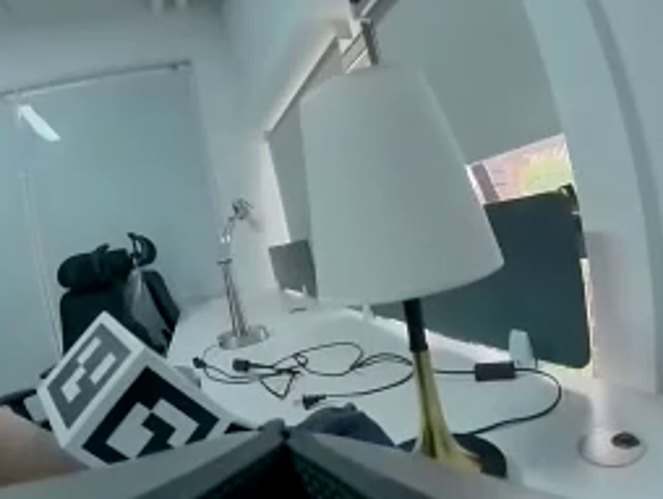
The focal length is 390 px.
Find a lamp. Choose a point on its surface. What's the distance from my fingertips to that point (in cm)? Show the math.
Where the fingertips would meet: at (275, 430), depth ≈ 10.7 cm
Lamp: at (392, 192), depth ≈ 27.0 cm
Ahead = object depth - fingertip depth = 27.0 - 10.7 = 16.3 cm
Right of the fingertips ≈ 7.2 cm
Down from the fingertips ≈ -9.0 cm
Total distance = sqrt(ahead^2 + right^2 + down^2) = sqrt(16.3^2 + 7.2^2 + (-9.0)^2) = 20.0 cm
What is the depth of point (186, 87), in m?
2.49
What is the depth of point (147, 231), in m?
2.38
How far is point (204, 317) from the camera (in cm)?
174.4
